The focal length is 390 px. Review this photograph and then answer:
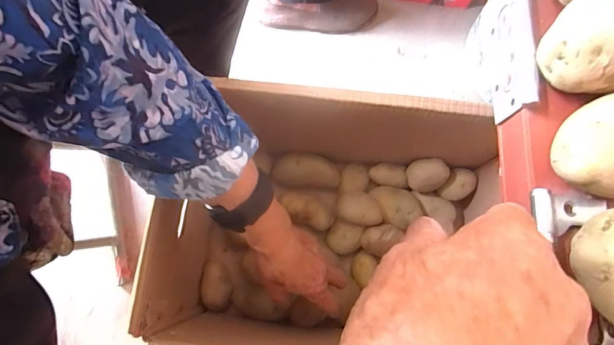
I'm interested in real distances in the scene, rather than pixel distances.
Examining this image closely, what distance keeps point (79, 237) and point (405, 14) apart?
65.8 centimetres

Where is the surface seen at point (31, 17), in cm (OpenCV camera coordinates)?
(-12.2, -6.9, 17.4)

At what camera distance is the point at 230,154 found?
0.29 meters

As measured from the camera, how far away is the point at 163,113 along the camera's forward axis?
252 mm

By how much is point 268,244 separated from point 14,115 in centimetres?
21.2

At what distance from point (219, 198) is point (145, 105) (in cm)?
10.4

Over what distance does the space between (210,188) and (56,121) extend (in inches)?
4.49

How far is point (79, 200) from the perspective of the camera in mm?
592

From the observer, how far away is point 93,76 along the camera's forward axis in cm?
20.9

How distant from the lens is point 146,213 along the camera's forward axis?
2.093ft

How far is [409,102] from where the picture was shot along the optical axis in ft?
1.37

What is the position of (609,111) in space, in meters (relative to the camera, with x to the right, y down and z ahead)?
(0.160, -0.032, 0.207)

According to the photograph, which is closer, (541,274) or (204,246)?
(541,274)

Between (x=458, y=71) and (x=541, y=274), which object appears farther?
(x=458, y=71)

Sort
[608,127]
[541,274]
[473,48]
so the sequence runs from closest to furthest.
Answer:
1. [541,274]
2. [608,127]
3. [473,48]

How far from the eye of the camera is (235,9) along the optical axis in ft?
1.23

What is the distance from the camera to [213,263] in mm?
593

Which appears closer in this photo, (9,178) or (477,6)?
(9,178)

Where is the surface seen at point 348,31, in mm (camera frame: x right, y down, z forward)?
(74, -254, 705)

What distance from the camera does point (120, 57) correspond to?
0.728 feet

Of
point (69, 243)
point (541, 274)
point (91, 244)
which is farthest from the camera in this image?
point (91, 244)

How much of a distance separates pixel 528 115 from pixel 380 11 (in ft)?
1.77

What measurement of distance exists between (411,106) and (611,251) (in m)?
0.26
